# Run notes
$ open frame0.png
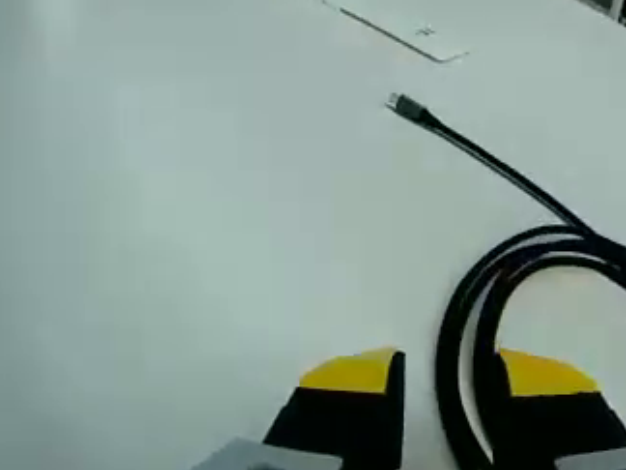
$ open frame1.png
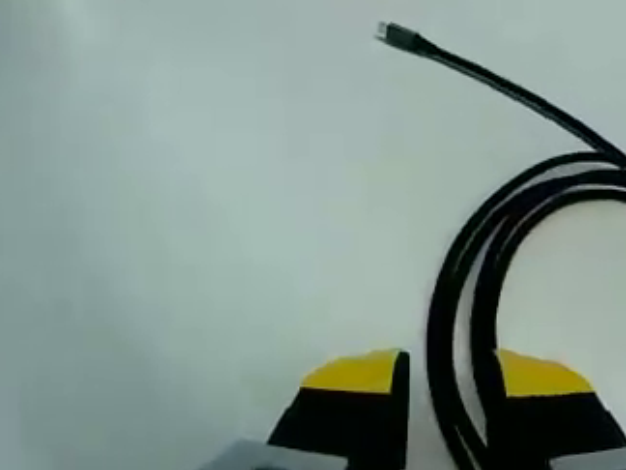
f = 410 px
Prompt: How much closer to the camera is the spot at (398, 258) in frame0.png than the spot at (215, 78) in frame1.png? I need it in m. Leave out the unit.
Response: 0.04

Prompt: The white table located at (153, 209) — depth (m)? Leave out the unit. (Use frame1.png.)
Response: 0.18

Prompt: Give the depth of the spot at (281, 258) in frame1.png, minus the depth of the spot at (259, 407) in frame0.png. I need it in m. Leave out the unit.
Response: 0.02

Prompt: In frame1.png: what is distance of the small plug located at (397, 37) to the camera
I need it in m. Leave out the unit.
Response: 0.21

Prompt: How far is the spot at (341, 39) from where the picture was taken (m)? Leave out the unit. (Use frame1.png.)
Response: 0.22

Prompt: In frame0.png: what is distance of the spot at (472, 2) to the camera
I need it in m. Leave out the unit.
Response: 0.43

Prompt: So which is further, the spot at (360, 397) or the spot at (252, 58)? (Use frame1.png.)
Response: spot at (252, 58)

